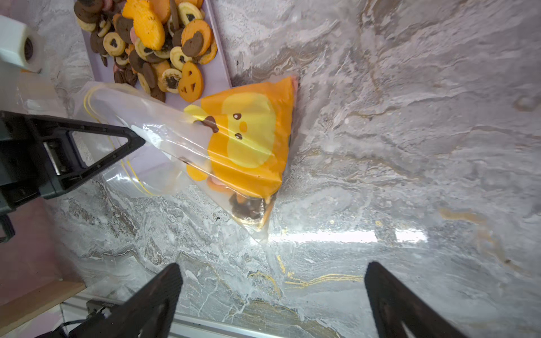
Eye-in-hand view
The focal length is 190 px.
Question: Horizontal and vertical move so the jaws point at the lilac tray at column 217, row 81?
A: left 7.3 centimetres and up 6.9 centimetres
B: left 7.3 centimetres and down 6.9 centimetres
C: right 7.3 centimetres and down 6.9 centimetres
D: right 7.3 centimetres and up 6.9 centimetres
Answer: A

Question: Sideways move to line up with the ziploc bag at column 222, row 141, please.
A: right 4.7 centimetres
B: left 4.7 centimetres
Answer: B

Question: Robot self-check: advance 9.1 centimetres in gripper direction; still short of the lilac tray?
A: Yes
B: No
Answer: A

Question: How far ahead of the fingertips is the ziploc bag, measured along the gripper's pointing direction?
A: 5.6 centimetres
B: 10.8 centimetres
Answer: B

